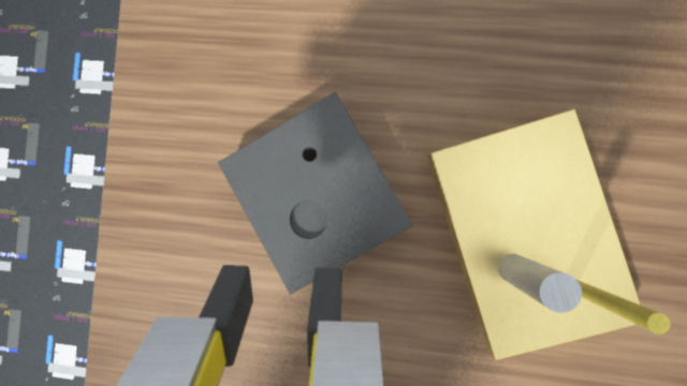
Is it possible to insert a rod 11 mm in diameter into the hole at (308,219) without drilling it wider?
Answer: yes
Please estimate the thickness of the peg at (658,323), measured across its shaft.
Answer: approximately 6 mm
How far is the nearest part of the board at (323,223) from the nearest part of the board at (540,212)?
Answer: approximately 17 mm
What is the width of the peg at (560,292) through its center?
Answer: approximately 13 mm
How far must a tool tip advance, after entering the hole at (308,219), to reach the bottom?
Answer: approximately 3 mm
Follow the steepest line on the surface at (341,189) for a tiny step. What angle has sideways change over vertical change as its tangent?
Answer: approximately 90 degrees
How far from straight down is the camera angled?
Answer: approximately 6 degrees
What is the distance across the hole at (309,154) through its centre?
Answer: approximately 7 mm
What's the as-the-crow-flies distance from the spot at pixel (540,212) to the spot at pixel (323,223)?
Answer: approximately 98 mm
